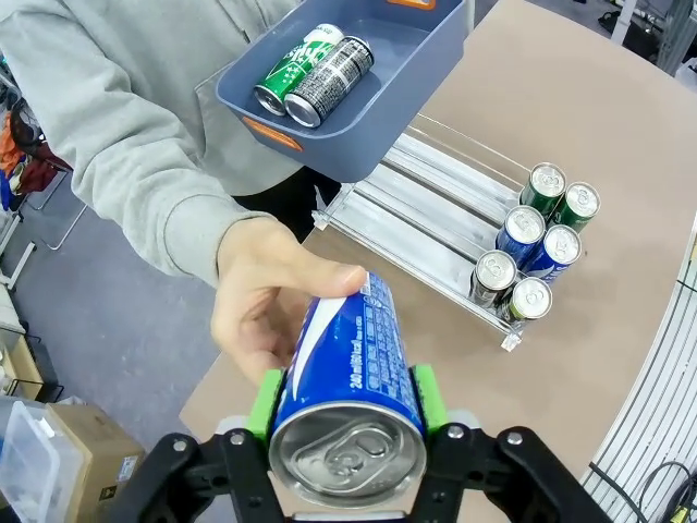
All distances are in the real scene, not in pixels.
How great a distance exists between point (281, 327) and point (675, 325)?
0.806 meters

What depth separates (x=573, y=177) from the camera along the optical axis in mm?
606

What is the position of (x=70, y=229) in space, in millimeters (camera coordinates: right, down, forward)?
(-1718, -212, 1974)

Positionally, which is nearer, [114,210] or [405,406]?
[405,406]

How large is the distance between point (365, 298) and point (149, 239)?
22.9 centimetres

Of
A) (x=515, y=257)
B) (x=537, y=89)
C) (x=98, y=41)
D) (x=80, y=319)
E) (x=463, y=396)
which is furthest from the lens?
(x=80, y=319)

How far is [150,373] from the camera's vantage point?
1.603 metres

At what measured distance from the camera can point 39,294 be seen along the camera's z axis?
6.188 ft

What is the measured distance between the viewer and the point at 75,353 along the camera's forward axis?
1.709 meters

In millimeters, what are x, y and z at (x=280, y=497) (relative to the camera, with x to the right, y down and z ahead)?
(-109, 368, 536)

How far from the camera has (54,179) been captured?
2.149m

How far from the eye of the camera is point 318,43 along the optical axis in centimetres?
41.7

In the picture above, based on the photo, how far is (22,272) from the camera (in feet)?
6.492

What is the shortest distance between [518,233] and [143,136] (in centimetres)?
45.1

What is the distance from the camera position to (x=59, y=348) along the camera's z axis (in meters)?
1.742

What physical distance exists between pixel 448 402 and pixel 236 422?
495mm

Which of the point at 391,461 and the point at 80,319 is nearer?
the point at 391,461

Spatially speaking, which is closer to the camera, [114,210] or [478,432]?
[478,432]

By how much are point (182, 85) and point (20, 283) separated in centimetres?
253.0

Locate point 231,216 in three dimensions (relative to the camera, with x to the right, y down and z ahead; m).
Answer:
(-0.085, -0.034, 0.270)

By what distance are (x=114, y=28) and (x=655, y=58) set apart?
8.476ft

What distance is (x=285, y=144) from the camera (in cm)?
39.4

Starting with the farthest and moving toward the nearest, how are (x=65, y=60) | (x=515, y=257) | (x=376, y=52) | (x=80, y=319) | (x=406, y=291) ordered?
(x=80, y=319)
(x=406, y=291)
(x=515, y=257)
(x=376, y=52)
(x=65, y=60)
